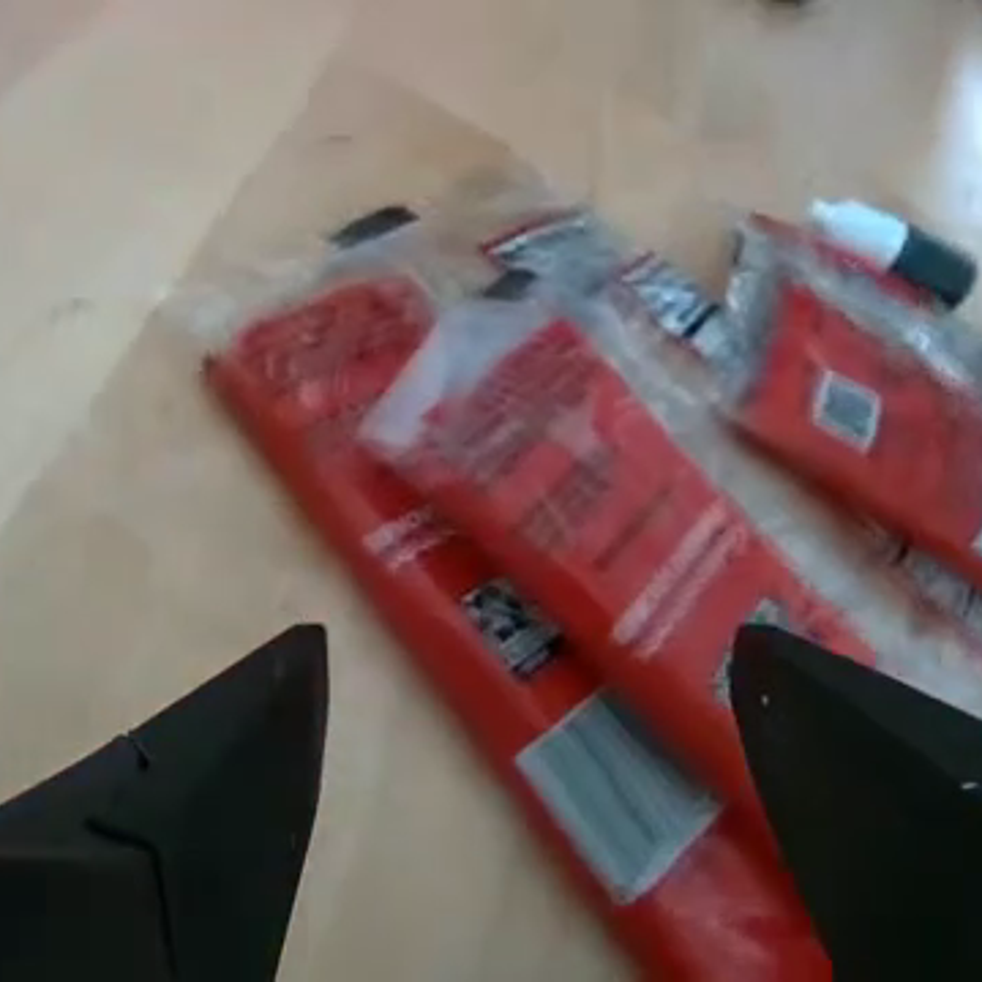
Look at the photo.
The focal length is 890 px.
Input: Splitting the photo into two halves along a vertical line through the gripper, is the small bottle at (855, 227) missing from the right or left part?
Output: Left.
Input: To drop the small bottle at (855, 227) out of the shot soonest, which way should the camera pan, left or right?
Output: Left.
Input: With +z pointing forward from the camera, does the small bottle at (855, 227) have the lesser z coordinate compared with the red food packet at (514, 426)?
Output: No.
